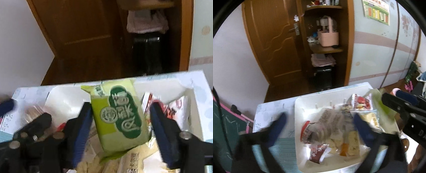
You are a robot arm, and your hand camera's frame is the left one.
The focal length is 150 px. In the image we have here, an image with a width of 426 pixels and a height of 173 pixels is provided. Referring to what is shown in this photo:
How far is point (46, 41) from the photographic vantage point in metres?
1.546

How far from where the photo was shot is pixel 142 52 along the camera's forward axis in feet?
3.436

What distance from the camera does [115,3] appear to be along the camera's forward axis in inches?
45.76

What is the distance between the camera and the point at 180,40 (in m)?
0.690

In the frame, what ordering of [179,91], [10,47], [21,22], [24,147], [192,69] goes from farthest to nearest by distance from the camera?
[21,22] > [10,47] > [192,69] > [179,91] > [24,147]

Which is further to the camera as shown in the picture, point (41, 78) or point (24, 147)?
point (41, 78)

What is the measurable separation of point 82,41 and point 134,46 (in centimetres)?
69.2

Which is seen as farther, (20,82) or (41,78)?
(41,78)

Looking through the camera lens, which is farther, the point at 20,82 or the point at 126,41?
the point at 126,41

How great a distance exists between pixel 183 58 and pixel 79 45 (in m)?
1.117

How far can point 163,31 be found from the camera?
0.917 metres

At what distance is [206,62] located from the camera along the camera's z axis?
0.782 meters

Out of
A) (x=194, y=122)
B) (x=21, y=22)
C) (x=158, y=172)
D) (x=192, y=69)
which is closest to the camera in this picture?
(x=158, y=172)

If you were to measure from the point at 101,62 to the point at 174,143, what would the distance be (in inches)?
56.91

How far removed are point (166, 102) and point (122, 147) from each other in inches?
9.92

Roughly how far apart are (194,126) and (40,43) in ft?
5.119

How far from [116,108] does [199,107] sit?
0.287 m

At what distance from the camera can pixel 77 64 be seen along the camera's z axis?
1582mm

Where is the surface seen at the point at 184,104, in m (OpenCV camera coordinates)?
(0.152, 0.040, 0.275)

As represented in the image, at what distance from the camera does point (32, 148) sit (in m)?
0.078

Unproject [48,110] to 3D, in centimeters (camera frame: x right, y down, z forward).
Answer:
(-13.2, 5.6, 33.1)

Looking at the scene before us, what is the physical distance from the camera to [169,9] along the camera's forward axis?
2.479 feet

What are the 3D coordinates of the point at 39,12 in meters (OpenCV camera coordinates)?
(-0.699, -0.708, 1.306)
